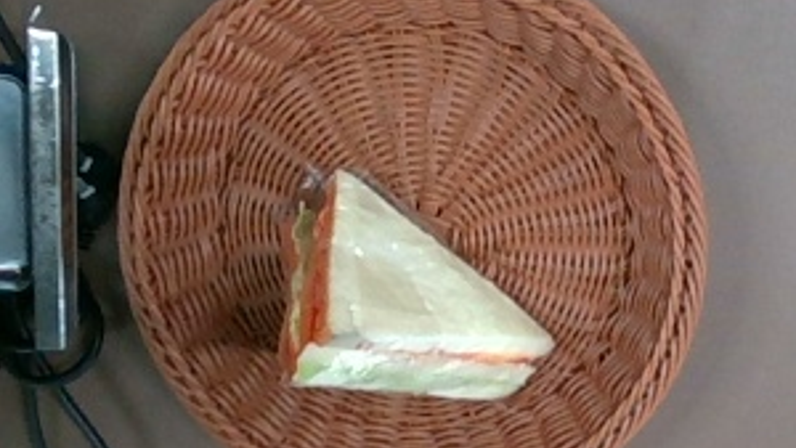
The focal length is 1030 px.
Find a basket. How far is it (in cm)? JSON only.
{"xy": [431, 67], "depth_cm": 51.6}
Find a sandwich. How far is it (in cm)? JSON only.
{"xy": [391, 314], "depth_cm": 46.6}
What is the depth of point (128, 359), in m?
0.589
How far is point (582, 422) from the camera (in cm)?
54.5
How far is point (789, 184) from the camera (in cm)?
54.4
